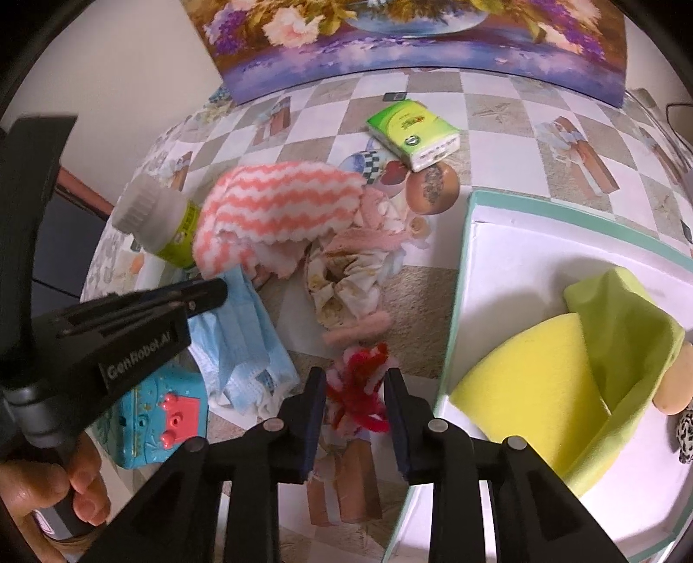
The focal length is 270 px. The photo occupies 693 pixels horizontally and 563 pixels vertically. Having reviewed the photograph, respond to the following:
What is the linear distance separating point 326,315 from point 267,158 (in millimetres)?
200

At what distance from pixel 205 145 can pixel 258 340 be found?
0.350 m

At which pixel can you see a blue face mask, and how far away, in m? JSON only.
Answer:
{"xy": [243, 342], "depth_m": 0.153}

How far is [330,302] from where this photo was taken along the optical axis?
0.484 ft

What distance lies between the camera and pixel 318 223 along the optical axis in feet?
0.508

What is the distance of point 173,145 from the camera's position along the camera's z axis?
1.251 feet

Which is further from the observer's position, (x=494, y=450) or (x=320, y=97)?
(x=320, y=97)

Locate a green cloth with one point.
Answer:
[624,321]

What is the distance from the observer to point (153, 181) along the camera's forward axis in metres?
0.145

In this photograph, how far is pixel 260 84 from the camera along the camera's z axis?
285mm

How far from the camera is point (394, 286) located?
163 mm

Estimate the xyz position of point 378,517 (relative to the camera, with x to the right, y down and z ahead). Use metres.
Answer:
(0.017, 0.132, 0.126)

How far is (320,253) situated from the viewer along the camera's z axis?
0.503ft

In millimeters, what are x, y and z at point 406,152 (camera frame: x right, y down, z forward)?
(39, -107, 162)

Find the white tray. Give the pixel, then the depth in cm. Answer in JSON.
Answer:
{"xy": [520, 243], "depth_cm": 13.8}

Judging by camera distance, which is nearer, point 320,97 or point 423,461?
point 423,461

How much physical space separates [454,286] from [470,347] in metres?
0.038

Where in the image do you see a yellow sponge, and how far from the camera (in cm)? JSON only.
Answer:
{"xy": [533, 381], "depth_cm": 9.4}

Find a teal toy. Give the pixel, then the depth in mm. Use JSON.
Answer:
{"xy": [160, 416], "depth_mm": 131}

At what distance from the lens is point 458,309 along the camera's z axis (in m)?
0.122

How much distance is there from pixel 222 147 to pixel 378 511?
1.401 ft

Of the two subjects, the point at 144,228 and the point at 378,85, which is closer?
the point at 144,228
